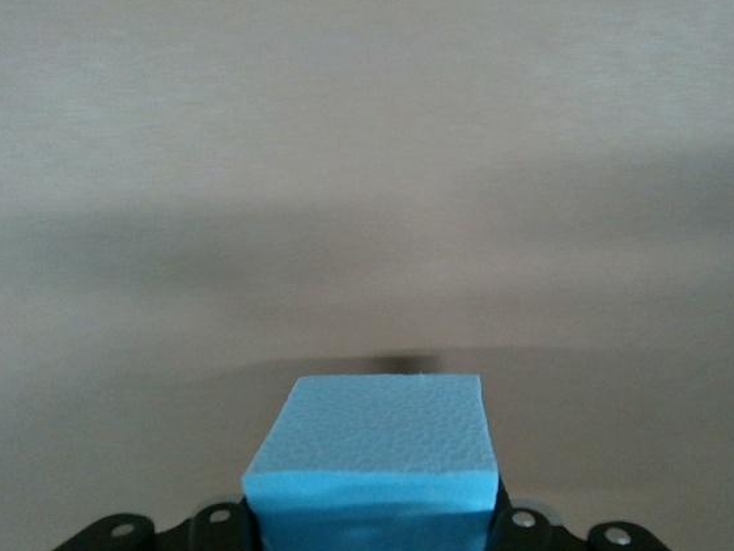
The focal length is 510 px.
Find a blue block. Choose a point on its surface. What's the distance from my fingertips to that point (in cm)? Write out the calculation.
Where the fingertips would meet: at (385, 491), depth ≈ 16.4 cm
Blue block: at (370, 480), depth ≈ 11.2 cm
Ahead = object depth − fingertip depth = 11.2 − 16.4 = -5.2 cm
Right of the fingertips ≈ 0.0 cm
Down from the fingertips ≈ -2.2 cm
Distance = √(ahead² + right² + down²) = √((-5.2)² + 0.0² + (-2.2)²) = 5.6 cm
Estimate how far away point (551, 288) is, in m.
0.183
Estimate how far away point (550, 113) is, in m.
0.166
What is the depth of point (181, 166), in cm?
17.3
